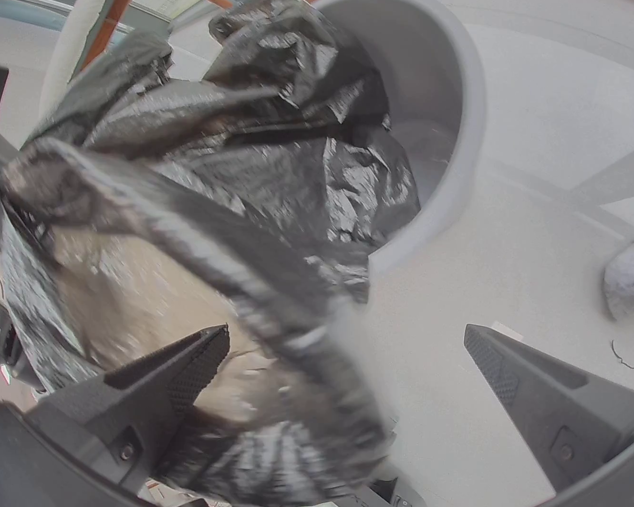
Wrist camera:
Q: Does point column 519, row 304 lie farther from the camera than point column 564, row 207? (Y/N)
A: Y
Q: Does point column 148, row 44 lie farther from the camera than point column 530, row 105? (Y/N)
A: N
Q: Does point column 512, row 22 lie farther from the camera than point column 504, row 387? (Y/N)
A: Y
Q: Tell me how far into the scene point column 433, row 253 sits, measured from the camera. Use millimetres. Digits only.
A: 327
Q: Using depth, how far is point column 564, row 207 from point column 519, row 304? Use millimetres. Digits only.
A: 135
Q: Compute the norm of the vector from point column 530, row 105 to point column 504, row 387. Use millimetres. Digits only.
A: 352
